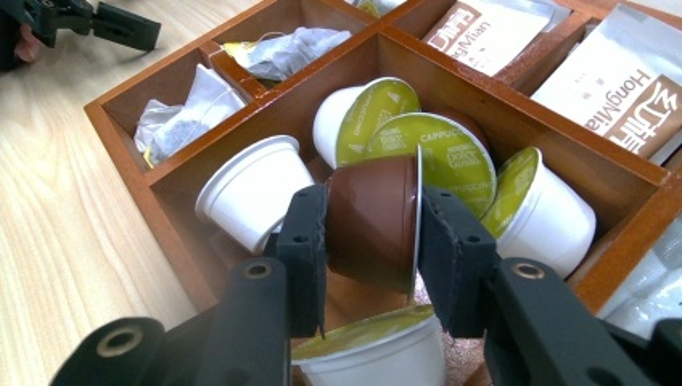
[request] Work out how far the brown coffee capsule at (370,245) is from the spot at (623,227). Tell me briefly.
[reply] The distance is about 74 mm.
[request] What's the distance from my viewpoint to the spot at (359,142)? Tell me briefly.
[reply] Its depth is about 147 mm.
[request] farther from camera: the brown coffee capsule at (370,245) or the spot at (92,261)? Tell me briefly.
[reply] It would be the spot at (92,261).
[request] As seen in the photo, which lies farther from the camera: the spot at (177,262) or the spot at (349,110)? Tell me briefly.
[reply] The spot at (349,110) lies farther out.
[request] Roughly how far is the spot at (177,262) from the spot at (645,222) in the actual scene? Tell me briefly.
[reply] Around 142 mm.
